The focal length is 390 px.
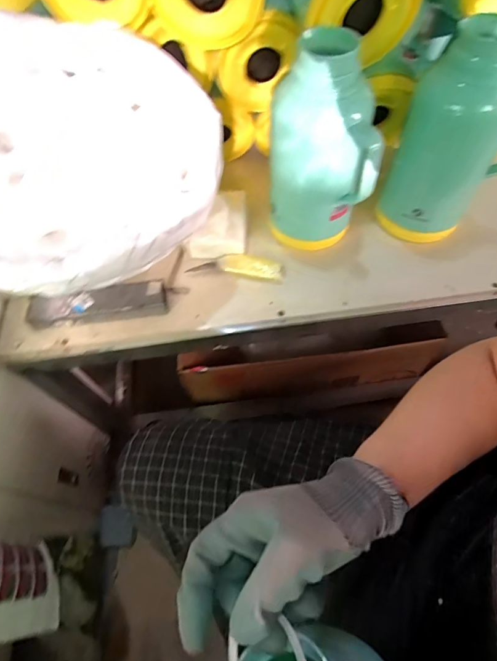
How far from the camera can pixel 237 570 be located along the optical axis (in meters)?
0.274

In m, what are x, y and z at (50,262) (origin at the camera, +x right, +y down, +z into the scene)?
(-0.210, -0.073, 0.409)

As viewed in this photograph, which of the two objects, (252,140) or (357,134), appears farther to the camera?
(252,140)

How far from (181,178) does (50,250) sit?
0.192 m

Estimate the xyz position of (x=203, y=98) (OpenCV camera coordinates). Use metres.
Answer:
(-0.057, -0.292, 0.485)

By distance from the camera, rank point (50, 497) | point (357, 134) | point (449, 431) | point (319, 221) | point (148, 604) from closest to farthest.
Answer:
point (449, 431), point (357, 134), point (319, 221), point (50, 497), point (148, 604)

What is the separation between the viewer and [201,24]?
0.485m

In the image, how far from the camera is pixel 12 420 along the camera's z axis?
0.594 m

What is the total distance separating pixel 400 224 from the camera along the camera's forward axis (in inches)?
23.75

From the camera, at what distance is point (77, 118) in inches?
20.15

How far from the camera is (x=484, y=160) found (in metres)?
0.524

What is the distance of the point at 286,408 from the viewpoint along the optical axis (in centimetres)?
98.7

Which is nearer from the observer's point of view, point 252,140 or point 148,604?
point 252,140

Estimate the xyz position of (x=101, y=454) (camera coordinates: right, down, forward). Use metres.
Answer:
(-0.340, 0.289, 0.903)

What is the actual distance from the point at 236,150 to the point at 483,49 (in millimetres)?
407

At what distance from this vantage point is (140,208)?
51.5cm

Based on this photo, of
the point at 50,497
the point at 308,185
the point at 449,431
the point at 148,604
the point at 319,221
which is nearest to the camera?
the point at 449,431

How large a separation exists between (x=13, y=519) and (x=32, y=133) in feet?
1.791

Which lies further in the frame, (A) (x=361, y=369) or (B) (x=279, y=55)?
(A) (x=361, y=369)

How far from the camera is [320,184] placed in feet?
1.696

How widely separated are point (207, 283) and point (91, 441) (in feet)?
1.615

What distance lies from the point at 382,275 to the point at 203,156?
0.318 metres

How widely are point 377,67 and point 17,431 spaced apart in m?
0.736
